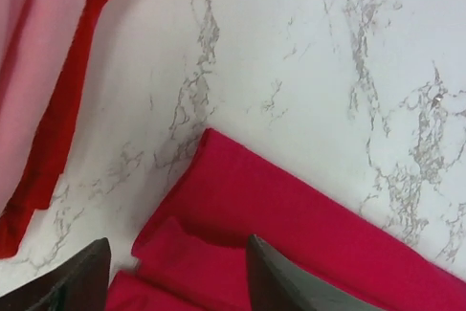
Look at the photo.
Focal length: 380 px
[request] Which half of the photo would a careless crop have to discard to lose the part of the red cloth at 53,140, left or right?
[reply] left
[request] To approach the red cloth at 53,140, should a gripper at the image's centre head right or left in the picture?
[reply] left
